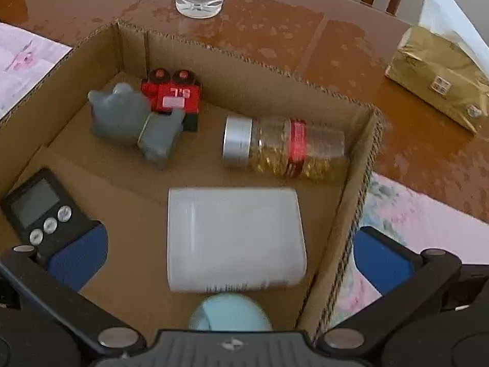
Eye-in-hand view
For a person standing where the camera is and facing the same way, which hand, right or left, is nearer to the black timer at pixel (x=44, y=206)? Left.
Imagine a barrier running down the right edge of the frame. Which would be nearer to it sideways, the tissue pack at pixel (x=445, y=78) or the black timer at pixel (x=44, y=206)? The tissue pack.
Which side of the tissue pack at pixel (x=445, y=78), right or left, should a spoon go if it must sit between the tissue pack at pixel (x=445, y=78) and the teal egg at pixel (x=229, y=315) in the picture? Left.
